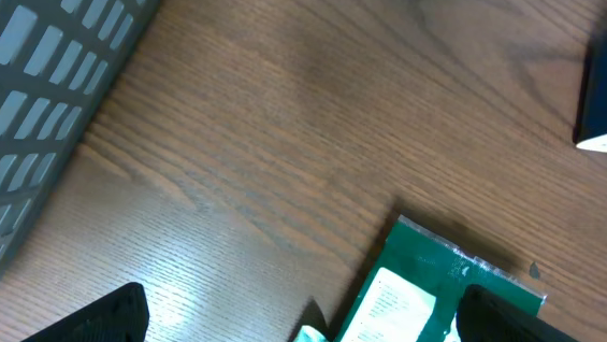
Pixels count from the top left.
Question: Pick the farther one: the spot at pixel (22,140) or the spot at pixel (294,13).
(A) the spot at pixel (22,140)
(B) the spot at pixel (294,13)
Answer: (B) the spot at pixel (294,13)

Question: Pick the farther one: the spot at pixel (66,18) or the spot at pixel (123,213).
(A) the spot at pixel (66,18)
(B) the spot at pixel (123,213)
Answer: (B) the spot at pixel (123,213)

Question: Which is closer to where the photo was taken from, the spot at pixel (59,332) or the spot at pixel (133,126)?
(A) the spot at pixel (59,332)
(B) the spot at pixel (133,126)
Answer: (A) the spot at pixel (59,332)

Question: The spot at pixel (500,136) is how far from the spot at pixel (133,126)?
(A) 0.694 meters
(B) 1.465 meters
(C) 0.329 meters
(D) 0.156 meters
Answer: (C) 0.329 meters

